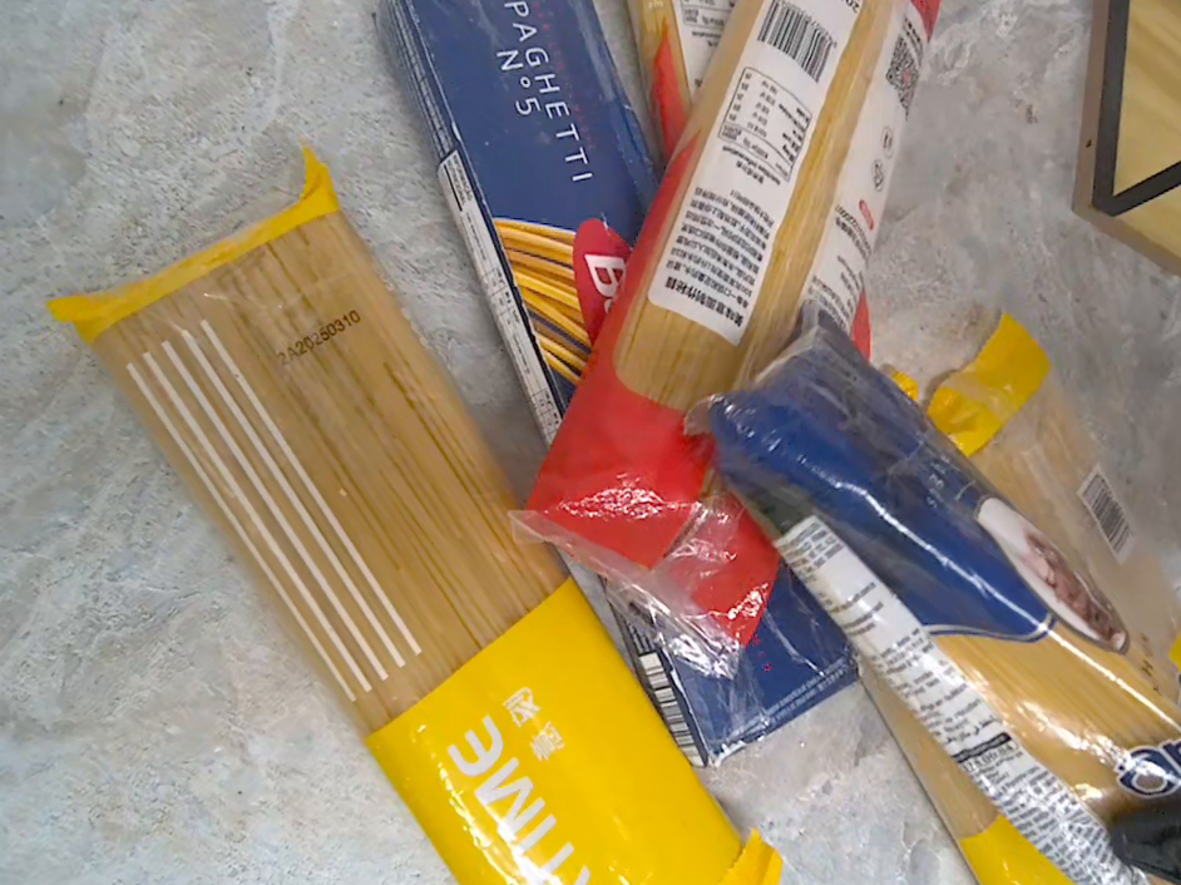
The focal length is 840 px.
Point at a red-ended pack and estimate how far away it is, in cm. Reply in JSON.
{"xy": [781, 166], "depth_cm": 28.8}
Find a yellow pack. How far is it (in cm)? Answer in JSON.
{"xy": [296, 401], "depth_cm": 24.2}
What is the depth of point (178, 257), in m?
0.257
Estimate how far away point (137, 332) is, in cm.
23.0
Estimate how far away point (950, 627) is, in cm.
23.9
